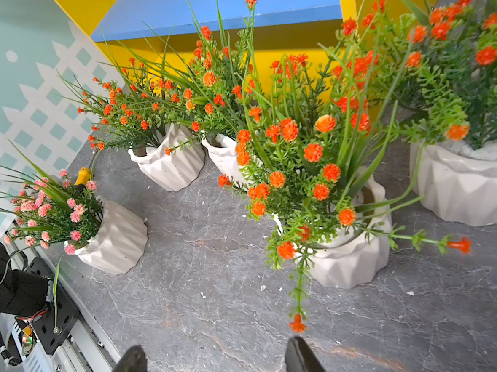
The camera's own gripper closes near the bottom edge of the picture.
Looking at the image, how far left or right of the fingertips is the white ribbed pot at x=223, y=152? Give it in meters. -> right by 0.012
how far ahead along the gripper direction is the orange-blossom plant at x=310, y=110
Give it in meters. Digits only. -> 0.135
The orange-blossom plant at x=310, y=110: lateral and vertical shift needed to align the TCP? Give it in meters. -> right by 0.066, up by 0.057
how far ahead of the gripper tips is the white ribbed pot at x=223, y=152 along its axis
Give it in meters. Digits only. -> 0.241
